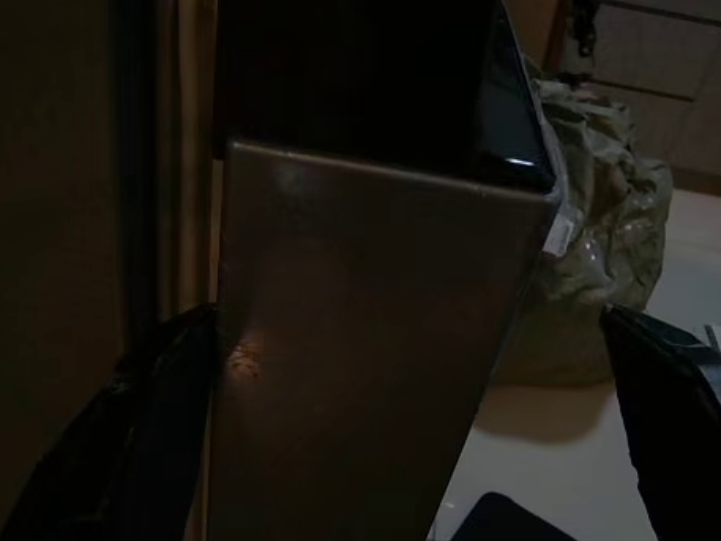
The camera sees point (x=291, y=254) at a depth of 0.09 m.
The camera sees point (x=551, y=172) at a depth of 0.09 m.
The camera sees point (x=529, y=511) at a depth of 1.00 m.
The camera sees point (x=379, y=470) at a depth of 0.12 m.
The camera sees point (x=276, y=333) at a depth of 0.10 m.
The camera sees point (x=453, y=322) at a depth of 0.10 m.
